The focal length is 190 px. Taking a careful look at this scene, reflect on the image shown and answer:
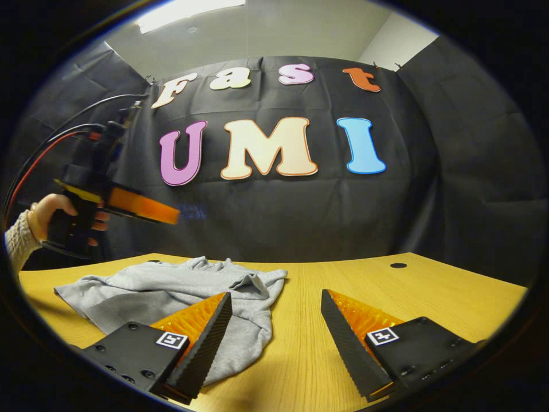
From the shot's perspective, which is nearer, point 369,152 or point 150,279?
point 150,279

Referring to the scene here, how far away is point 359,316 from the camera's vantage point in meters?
0.085

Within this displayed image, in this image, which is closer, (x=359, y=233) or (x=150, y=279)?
(x=150, y=279)

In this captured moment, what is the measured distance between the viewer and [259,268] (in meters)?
0.580

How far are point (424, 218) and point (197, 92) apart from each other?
1.295 metres

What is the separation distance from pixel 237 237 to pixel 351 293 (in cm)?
47.3

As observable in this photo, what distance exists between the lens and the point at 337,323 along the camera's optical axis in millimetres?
94

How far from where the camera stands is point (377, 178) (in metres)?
0.615

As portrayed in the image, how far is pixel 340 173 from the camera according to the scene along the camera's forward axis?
636mm

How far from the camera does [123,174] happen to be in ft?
2.483

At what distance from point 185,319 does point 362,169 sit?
27.86 inches

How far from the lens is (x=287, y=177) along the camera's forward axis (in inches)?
25.97

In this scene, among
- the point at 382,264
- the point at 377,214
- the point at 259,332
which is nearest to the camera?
the point at 259,332

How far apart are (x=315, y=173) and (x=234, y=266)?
45.0 cm

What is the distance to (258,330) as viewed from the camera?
0.201 m

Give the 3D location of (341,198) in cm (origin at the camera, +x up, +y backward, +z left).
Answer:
(3.2, -62.9, -24.1)

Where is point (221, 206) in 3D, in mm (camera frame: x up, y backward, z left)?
(-3, -687, 203)

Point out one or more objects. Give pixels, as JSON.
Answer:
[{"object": "wooden table", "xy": [424, 297]}, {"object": "knit sleeve", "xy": [21, 243]}]
